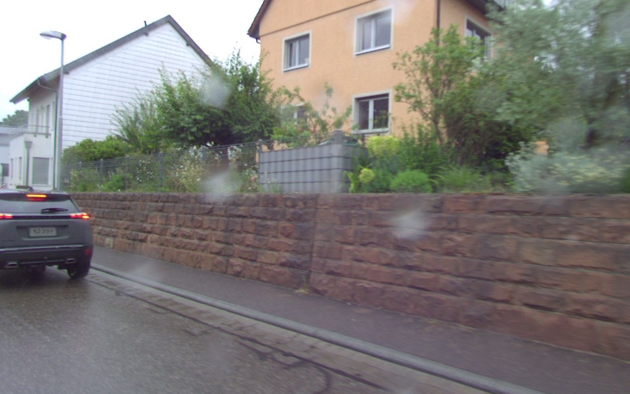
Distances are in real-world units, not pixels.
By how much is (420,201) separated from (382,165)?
1.81 meters

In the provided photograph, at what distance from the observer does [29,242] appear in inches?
269

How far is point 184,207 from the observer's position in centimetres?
960

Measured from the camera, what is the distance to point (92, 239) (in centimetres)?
738

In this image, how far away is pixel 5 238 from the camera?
659 cm

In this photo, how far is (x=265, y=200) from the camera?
766cm

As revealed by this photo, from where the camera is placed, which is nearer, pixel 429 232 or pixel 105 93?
pixel 429 232

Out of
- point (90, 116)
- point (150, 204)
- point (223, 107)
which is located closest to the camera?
point (150, 204)

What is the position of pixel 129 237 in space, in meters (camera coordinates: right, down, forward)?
(-4.45, 0.95, 11.13)

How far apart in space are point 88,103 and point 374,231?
23.3 metres

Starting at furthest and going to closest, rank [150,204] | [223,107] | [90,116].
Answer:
[90,116] → [223,107] → [150,204]

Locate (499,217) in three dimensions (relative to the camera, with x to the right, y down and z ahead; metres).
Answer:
(2.04, 0.22, 4.96)

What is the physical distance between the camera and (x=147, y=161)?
1340 cm

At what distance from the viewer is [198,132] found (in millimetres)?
12202

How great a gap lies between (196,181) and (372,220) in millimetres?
6019

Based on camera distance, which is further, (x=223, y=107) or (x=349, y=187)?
(x=223, y=107)

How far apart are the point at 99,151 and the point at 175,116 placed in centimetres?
739

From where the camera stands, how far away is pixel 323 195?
6.79 metres

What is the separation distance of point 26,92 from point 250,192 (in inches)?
918

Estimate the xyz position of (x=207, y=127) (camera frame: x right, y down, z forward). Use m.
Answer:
(-2.91, -1.84, 12.45)

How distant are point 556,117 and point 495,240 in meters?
2.20

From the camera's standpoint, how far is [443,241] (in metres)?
5.27

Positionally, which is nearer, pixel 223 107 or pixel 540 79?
pixel 540 79
